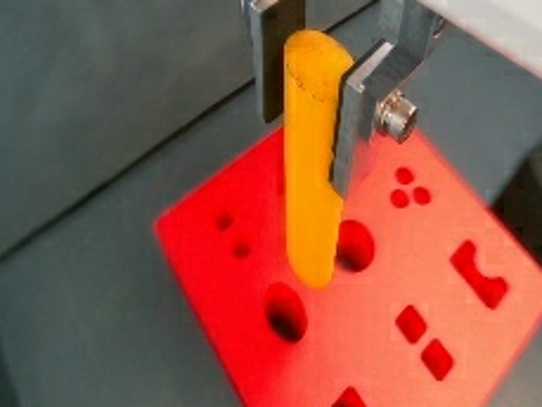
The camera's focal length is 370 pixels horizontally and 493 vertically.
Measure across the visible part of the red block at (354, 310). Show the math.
Real size ≈ 23.0 cm
Edges: (239, 396), (487, 213)
Size in pixels = √((487 - 239)² + (396 - 213)²) = 308 px
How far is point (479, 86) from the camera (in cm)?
44.8
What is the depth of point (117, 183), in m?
0.367
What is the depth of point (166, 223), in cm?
29.5
